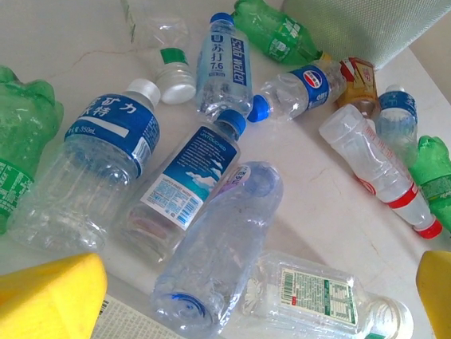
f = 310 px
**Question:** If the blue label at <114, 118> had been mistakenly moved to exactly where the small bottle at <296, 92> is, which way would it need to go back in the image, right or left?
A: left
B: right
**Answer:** A

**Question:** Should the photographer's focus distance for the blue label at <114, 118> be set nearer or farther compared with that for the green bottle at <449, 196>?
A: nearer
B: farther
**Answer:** A

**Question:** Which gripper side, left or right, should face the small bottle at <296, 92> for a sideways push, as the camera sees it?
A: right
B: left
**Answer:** A

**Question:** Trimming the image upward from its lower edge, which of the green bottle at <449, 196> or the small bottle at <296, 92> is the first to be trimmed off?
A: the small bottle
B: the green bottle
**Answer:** B

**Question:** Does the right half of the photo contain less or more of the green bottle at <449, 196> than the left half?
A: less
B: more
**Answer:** B

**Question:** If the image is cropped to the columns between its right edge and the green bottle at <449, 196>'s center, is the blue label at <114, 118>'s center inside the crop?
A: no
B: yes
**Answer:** A

